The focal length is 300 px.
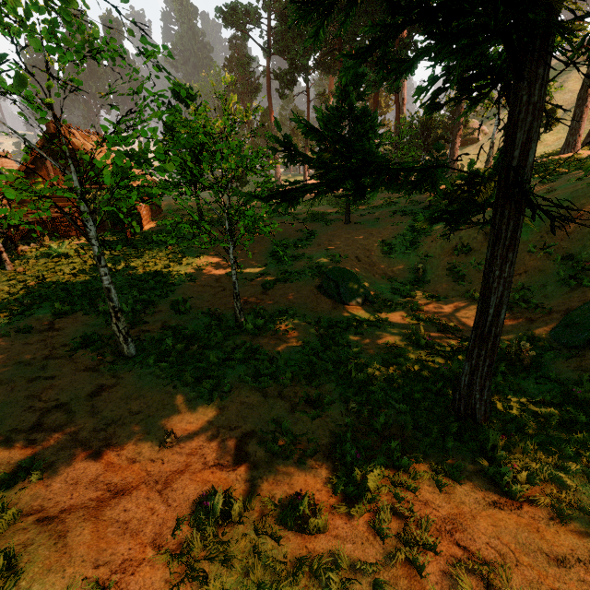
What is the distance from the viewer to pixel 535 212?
3.71 metres

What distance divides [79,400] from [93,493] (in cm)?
271

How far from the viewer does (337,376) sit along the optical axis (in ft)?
23.6

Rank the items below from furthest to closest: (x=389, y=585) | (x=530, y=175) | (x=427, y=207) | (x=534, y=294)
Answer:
1. (x=427, y=207)
2. (x=534, y=294)
3. (x=530, y=175)
4. (x=389, y=585)

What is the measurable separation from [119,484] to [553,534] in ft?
20.1

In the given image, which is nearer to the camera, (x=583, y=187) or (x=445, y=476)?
(x=445, y=476)

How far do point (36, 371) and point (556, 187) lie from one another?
18737 mm

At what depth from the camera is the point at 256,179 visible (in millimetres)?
61406

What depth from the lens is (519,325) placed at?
28.8 feet

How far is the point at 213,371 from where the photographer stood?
708 cm

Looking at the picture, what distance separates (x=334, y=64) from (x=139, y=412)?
46250 mm

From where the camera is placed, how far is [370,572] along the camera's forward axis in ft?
11.6

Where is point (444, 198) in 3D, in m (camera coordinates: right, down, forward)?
(3.46, -2.22, 6.81)

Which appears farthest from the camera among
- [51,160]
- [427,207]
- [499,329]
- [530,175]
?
[427,207]

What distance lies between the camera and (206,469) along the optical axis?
497cm

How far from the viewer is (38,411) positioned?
6.19 metres

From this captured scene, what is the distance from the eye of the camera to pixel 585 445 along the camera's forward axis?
4848 mm

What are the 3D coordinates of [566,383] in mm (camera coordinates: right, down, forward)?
(5791, 1898, 6293)

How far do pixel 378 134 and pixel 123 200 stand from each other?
15.3 meters

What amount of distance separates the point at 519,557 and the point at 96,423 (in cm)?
708

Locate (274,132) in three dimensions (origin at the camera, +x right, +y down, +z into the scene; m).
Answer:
(-3.12, -24.46, 44.34)

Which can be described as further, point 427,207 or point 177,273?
point 427,207

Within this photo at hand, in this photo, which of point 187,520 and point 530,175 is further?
point 530,175
